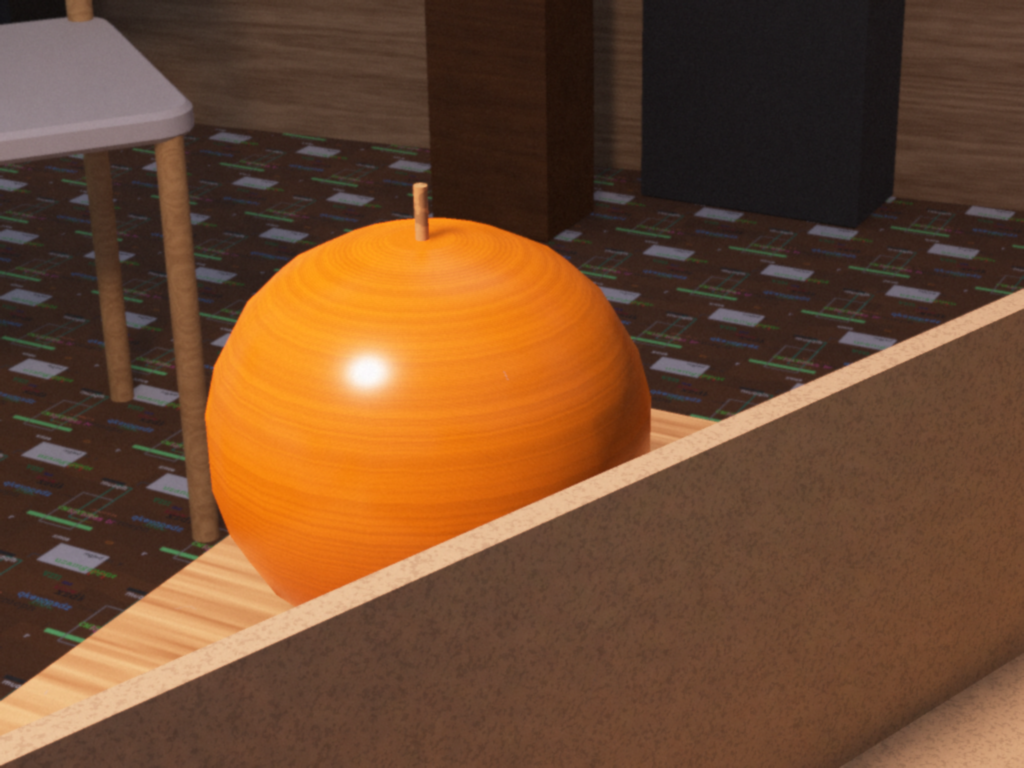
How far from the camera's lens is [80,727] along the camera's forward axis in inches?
8.82

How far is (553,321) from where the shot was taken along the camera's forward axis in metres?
0.35

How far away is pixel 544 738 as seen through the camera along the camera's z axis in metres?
0.28

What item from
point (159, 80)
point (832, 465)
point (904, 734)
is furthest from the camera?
point (159, 80)

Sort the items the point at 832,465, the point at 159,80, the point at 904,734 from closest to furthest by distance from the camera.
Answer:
the point at 832,465 → the point at 904,734 → the point at 159,80

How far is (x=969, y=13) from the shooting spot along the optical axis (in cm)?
283.4

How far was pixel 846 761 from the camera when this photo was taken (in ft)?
1.10

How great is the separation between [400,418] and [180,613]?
84 millimetres

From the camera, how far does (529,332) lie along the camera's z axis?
13.53 inches

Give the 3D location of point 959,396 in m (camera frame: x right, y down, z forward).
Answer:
(0.074, 0.002, 0.326)

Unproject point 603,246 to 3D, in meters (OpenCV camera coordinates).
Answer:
(0.130, -0.195, 2.815)

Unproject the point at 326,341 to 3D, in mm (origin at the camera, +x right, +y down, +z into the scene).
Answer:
(-32, -7, 342)

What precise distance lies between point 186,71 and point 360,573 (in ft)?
10.24

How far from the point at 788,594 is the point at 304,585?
0.09m

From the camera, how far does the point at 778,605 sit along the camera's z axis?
12.17 inches

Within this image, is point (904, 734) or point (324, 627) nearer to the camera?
point (324, 627)

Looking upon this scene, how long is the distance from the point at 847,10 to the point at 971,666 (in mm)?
2479

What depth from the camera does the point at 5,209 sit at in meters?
3.01

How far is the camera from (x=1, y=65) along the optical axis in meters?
2.02

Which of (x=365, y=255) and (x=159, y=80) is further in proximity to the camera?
(x=159, y=80)

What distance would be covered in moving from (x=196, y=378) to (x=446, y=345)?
1660mm

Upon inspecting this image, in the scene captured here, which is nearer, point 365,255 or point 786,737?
point 786,737
